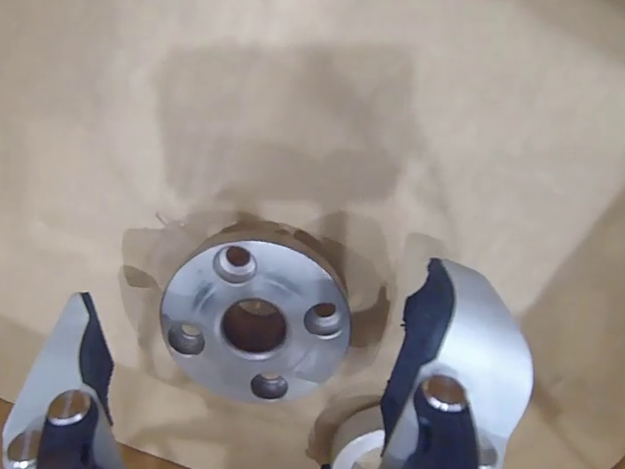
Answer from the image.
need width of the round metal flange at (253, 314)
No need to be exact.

5 cm

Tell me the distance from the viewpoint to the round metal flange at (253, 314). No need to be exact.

13 cm

